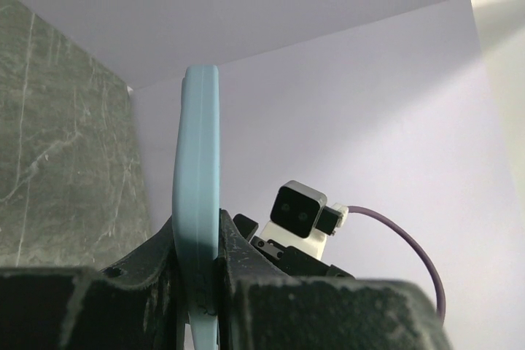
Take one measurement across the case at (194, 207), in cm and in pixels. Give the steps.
Physical size ≈ 1.3 cm
Edges: (172, 207), (219, 207)
Size in pixels = 219 − 172 = 47 px
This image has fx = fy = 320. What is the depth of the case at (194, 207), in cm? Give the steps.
Distance from the camera = focal length × physical size / size in pixels = 320 × 1.3 / 47 = 8.9 cm
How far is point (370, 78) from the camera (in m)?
0.771
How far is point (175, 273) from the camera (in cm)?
8.9
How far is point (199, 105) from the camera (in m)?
0.101
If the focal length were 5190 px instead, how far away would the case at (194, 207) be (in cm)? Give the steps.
Distance from the camera = focal length × physical size / size in pixels = 5190 × 1.3 / 47 = 143.6 cm
